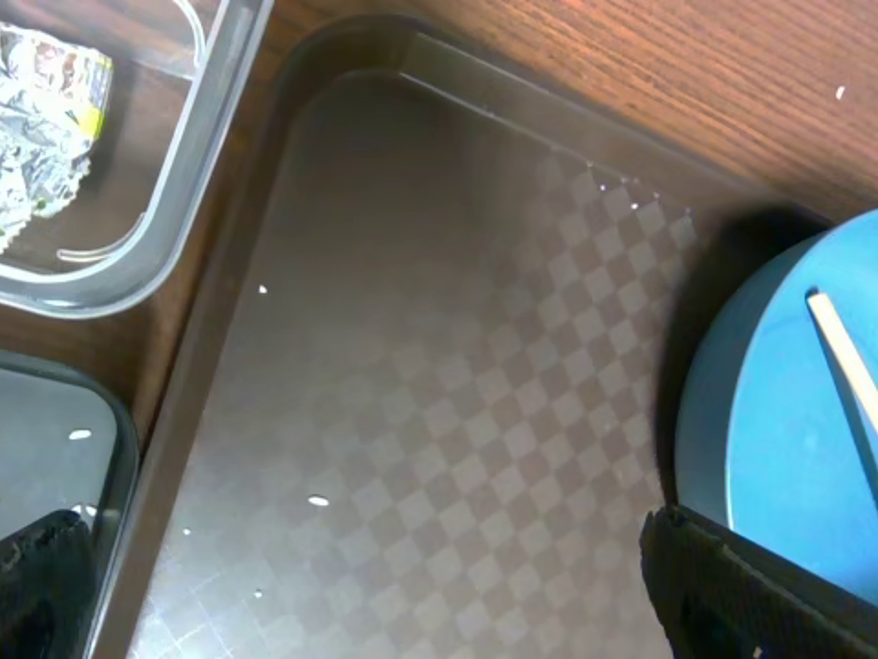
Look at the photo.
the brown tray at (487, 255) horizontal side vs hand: right
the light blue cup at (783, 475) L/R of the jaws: right
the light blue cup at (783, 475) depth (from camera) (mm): 267
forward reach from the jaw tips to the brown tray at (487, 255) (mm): 150
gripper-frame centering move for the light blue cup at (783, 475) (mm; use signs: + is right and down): (192, 104)
